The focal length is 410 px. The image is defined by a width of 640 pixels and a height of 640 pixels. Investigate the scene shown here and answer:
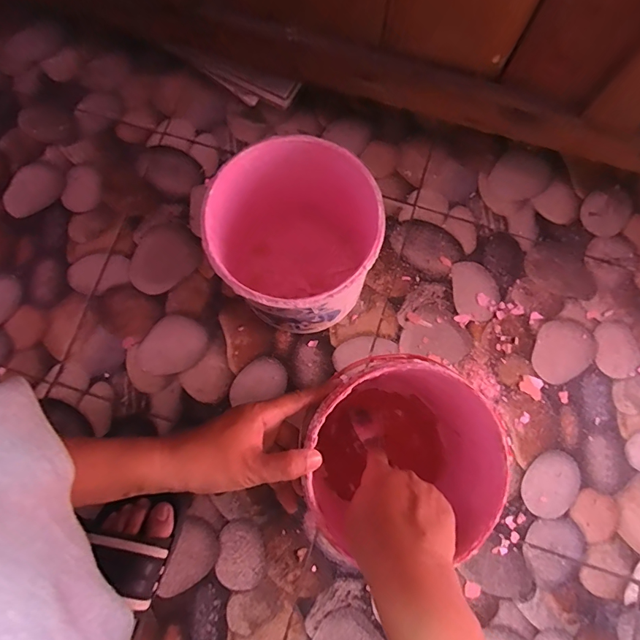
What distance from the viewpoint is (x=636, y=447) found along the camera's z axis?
0.537m

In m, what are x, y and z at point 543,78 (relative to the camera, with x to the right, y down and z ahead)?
(0.241, -0.259, 0.441)

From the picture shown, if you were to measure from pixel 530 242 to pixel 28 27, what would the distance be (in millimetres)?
853

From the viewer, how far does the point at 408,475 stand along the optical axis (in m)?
0.353

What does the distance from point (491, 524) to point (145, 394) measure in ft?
1.458

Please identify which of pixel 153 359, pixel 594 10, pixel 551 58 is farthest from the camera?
pixel 153 359

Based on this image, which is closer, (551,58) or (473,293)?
(551,58)

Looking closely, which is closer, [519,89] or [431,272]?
[519,89]

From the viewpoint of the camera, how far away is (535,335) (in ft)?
1.860

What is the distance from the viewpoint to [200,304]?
0.582 meters

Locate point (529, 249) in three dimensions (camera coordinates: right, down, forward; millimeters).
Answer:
(302, -102, 592)

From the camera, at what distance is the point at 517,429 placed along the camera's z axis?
0.543 meters

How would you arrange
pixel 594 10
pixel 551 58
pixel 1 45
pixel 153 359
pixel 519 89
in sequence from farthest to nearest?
pixel 1 45 → pixel 153 359 → pixel 519 89 → pixel 551 58 → pixel 594 10

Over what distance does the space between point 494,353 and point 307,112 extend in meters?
0.451

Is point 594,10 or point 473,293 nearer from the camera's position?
point 594,10

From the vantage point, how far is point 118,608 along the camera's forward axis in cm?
28.5

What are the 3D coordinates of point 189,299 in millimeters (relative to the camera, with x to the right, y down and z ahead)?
(-186, -29, 585)

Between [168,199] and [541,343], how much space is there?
57.4cm

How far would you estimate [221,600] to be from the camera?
20.02 inches

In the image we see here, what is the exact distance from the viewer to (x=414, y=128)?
631 mm

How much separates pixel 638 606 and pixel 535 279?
0.426 metres

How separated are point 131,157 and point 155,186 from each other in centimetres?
6.5

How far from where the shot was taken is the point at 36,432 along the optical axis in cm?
23.4
